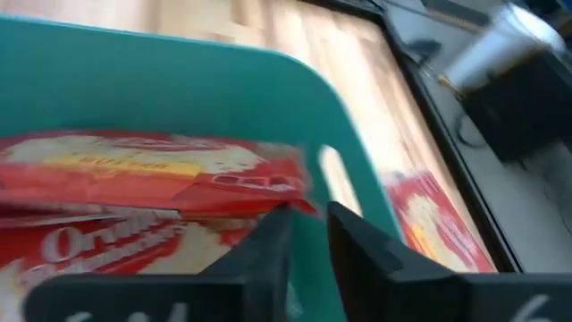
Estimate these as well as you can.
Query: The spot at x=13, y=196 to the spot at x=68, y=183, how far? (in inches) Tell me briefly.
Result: Straight-line distance, the spot at x=13, y=196 to the spot at x=68, y=183: 0.9 in.
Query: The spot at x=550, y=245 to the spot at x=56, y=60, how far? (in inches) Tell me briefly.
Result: Straight-line distance, the spot at x=550, y=245 to the spot at x=56, y=60: 93.5 in.
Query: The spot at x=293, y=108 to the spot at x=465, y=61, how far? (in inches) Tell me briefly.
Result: Straight-line distance, the spot at x=293, y=108 to the spot at x=465, y=61: 98.2 in.
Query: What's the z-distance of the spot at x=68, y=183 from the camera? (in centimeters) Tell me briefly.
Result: The distance between the lens and the spot at x=68, y=183 is 13.2 cm.
